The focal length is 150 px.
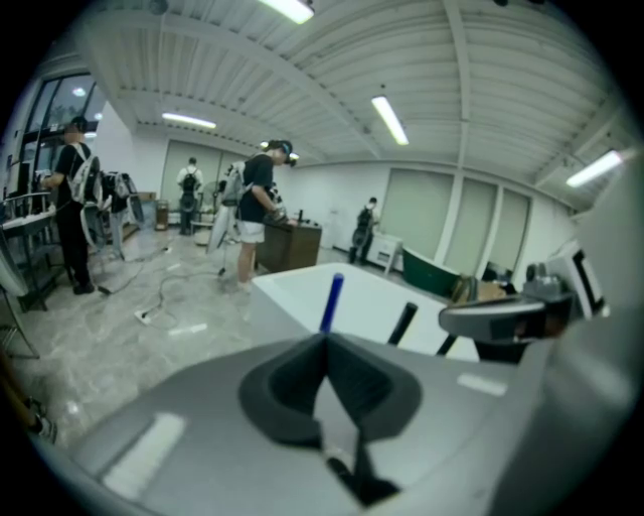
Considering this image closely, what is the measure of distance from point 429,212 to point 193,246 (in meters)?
4.851

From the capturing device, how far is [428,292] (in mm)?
2539

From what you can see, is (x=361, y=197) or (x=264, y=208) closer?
(x=264, y=208)

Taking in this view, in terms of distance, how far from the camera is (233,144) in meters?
3.665

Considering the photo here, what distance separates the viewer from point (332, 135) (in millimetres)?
3004

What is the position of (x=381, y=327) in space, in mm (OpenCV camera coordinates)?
(364, 427, 854)

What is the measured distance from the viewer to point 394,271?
11.185 ft

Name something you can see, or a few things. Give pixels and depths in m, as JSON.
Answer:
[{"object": "blue bottle", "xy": [331, 301], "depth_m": 0.371}]

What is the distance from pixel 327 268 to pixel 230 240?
3.067m

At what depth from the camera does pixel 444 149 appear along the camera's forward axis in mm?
2150

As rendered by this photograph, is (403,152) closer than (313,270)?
No

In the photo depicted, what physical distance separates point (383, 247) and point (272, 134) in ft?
12.241

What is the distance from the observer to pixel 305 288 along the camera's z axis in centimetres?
82.5

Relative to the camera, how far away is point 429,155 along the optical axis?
2520 mm

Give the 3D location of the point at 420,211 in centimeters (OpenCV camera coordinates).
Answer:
(221.8, -106.8, 303.6)

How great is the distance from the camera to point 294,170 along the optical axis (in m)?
5.413

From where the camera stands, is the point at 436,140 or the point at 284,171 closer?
the point at 436,140

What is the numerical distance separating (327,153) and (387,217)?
8.833ft
